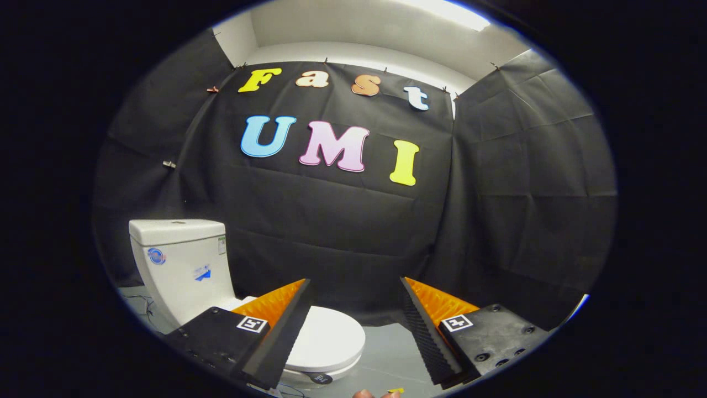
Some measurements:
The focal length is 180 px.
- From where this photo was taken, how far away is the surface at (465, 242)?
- About 88.2 cm
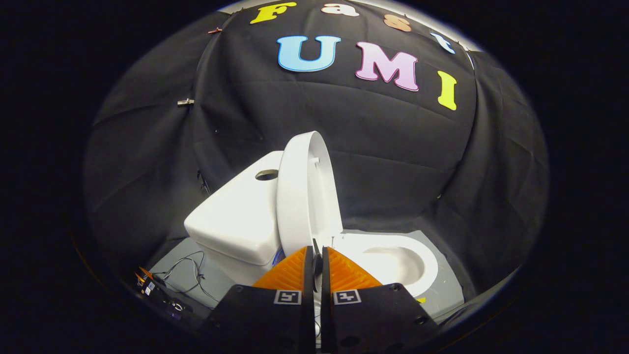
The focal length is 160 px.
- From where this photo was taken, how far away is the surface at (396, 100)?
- About 68.9 cm
